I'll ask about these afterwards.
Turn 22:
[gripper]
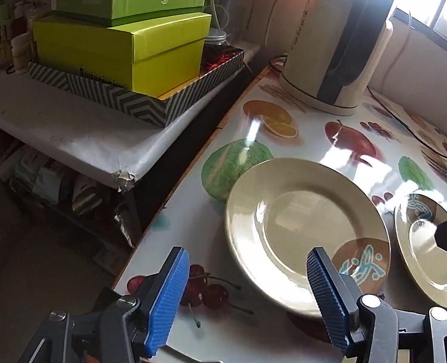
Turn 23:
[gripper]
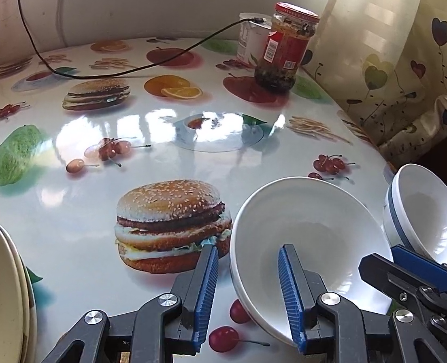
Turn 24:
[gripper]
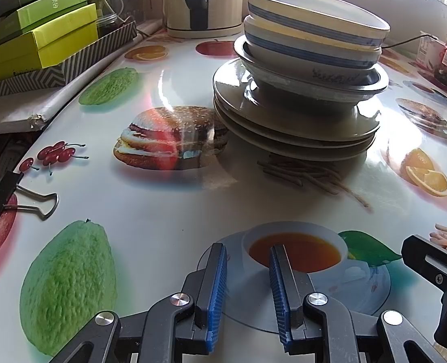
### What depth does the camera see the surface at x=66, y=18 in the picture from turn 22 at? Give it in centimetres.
Roughly 23.7 centimetres.

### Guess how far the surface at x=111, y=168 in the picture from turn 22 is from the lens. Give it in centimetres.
Roughly 21.9 centimetres.

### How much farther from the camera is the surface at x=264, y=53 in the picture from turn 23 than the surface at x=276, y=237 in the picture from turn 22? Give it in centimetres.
14.9 centimetres.

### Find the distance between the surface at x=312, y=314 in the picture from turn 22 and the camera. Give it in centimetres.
Roughly 14.0 centimetres.

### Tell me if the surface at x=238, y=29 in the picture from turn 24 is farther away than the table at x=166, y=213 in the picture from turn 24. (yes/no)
Yes.

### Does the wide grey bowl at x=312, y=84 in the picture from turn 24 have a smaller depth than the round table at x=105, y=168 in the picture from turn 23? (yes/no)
Yes.

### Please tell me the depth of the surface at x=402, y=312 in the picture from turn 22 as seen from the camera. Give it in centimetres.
Roughly 6.1 centimetres.

